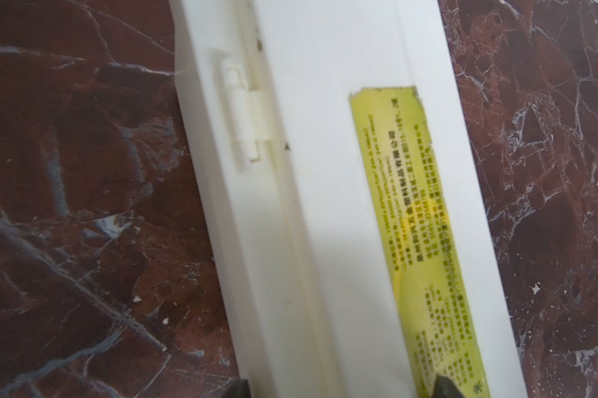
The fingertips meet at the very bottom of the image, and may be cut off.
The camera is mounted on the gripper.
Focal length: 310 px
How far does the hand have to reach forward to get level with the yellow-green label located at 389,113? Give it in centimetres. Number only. 4.2
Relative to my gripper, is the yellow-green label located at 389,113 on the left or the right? right
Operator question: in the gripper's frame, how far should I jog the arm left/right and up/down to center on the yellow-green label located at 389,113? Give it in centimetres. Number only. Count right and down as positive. (1.6, -7.1)
